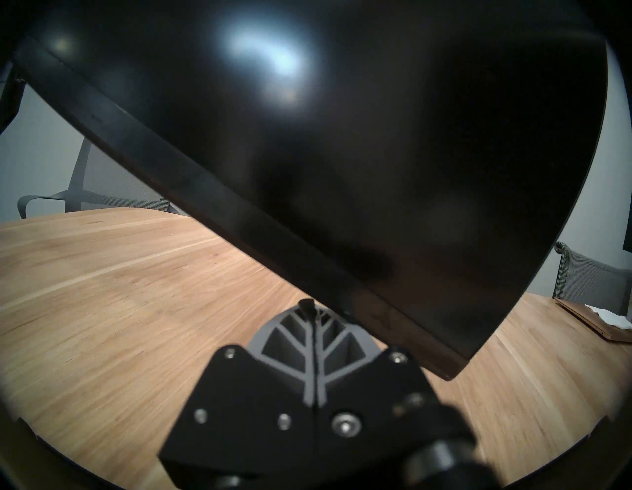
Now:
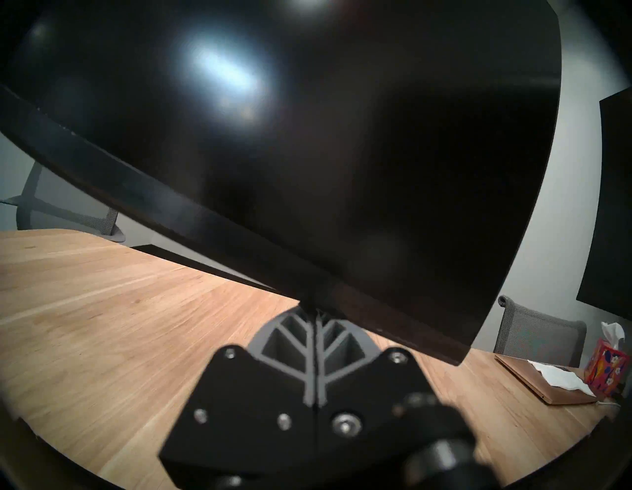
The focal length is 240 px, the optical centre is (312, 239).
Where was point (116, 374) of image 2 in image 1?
[213, 308]
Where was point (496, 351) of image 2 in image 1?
[555, 295]
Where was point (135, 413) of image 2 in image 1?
[239, 338]
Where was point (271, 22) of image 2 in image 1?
out of view
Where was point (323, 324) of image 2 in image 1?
on the gripper
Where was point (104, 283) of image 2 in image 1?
[180, 243]
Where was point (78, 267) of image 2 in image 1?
[149, 233]
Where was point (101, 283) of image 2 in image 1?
[176, 243]
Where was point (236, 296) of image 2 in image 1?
hidden
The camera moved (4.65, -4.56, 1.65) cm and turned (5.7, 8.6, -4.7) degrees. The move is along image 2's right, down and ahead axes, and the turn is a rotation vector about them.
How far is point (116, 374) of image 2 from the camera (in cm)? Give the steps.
Match in image 1: (213, 308)
Lens distortion: too large to triangulate
Depth by eye ≈ 18.3 cm
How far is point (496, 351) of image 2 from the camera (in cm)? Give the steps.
Match in image 1: (555, 295)
Lens distortion: too large to triangulate
Depth by eye ≈ 59.0 cm
